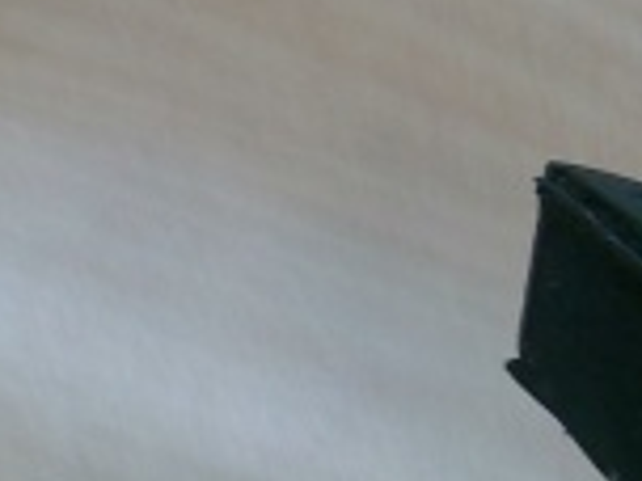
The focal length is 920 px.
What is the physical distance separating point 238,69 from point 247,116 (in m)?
0.013

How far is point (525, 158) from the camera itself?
223 millimetres

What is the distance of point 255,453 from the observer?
0.186 meters

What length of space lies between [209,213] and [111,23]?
0.179 feet

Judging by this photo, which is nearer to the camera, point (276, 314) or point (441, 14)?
point (276, 314)

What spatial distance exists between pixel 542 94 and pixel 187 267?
3.80 inches

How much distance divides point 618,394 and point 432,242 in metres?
0.121

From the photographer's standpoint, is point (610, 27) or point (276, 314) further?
point (610, 27)

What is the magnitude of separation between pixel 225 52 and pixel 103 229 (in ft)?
0.178

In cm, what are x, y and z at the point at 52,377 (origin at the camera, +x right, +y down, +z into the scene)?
(-5.4, 2.8, 18.2)

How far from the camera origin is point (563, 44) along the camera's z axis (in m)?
0.237

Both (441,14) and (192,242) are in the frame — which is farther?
(441,14)

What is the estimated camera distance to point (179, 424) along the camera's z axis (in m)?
0.185

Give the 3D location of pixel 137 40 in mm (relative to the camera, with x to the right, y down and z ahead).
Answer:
(-44, -48, 215)

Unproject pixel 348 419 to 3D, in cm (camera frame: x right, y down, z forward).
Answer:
(0.5, 3.6, 19.2)

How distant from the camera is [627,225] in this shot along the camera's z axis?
0.292 feet

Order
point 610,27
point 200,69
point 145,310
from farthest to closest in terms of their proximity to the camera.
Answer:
point 610,27 → point 200,69 → point 145,310

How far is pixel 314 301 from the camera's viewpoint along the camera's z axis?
0.655ft

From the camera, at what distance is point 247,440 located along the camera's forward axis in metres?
0.186

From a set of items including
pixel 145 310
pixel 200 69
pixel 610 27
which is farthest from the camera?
pixel 610 27

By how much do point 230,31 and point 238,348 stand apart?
3.07 inches

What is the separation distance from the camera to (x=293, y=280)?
20.0 centimetres

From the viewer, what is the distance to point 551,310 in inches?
3.90
